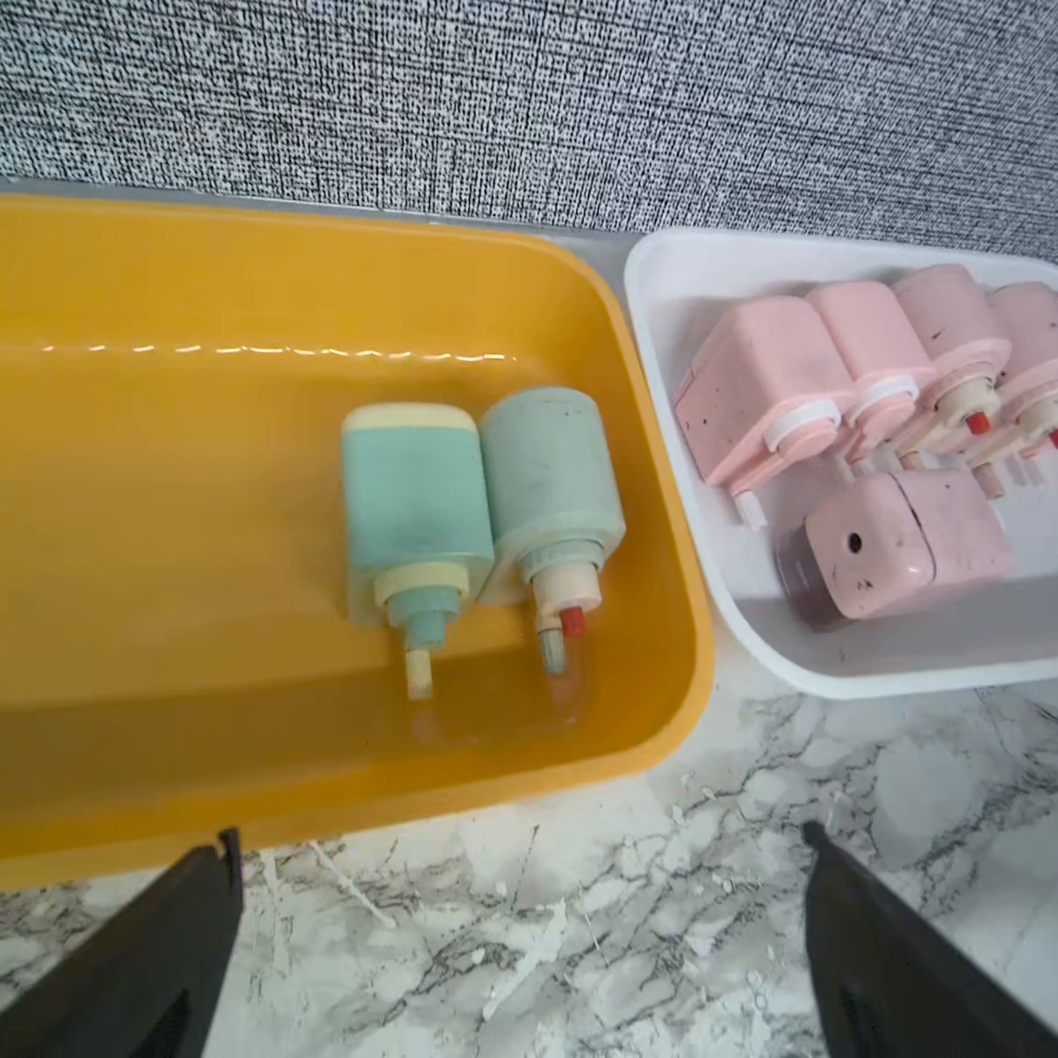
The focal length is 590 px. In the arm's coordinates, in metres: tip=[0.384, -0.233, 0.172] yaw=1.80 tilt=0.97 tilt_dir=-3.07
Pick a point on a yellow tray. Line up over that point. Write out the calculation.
Yellow tray: at (7, 655)
Spot straight below the gripper: (417, 871)
Error right in the picture ≈ -0.168 m
Error up in the picture ≈ 0.072 m
Picture right, in the arm's axes = (cos(yaw), sin(yaw)) = (cos(1.80), sin(1.80)) = (-0.227, 0.974)
Picture up, in the arm's axes = (-sin(yaw), cos(yaw)) = (-0.974, -0.227)
Move = error right * picture right + error up * picture up = -0.168 * (-0.227, 0.974) + 0.072 * (-0.974, -0.227) = (-0.032, -0.180) m
Goal = tip + move = (0.384, -0.233) + (-0.032, -0.180) = (0.352, -0.413) m
Distance to move = sqrt((-0.032)^2 + (-0.180)^2) = 0.183 m
Already lined up (within 0.02 m)? 0.183 >= 0.02, so no
